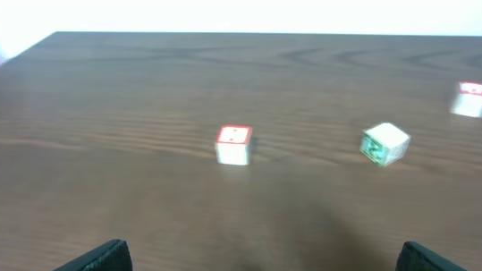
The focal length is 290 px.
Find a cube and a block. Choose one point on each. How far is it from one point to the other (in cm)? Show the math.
Cube: pixel (385, 139), depth: about 29.3 cm
Block: pixel (475, 94), depth: about 34.6 cm
Difference in the image plane: about 14.3 cm
Depth difference = 34.6 - 29.3 = 5.3 cm
Straight-line distance = sqrt(difference in the image plane^2 + depth difference^2) = sqrt(14.3^2 + 5.3^2) = 15.3 cm
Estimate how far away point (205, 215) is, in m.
0.27
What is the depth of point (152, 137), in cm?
35.8
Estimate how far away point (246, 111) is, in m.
0.39
